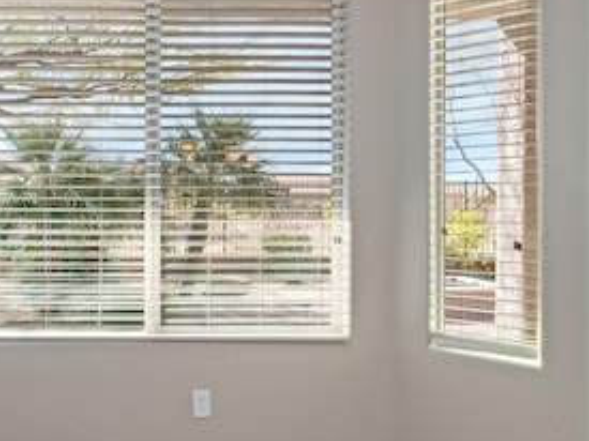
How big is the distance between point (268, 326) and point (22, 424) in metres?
1.19

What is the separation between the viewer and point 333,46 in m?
2.95

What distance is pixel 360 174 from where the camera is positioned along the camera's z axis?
9.82ft

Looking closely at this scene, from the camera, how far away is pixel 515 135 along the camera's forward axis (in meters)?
2.80

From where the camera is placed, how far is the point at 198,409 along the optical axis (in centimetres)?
287

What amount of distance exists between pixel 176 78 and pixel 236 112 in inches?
12.2

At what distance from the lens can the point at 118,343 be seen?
2789 millimetres

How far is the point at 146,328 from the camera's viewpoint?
2.83 metres

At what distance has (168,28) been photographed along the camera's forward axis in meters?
2.77

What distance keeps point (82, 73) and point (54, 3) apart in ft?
1.12

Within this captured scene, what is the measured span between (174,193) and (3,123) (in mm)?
832

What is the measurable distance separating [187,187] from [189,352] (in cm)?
74

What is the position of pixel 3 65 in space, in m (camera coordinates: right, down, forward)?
(-1.29, -0.69, 2.61)

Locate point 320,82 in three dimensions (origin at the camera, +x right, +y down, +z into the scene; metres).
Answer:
(0.10, -0.63, 2.95)

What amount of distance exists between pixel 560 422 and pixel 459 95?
1334 millimetres

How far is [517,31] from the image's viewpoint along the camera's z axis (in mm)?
2765

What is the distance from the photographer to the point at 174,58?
2.78m

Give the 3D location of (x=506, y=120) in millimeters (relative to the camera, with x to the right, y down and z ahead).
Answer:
(820, -410, 2805)
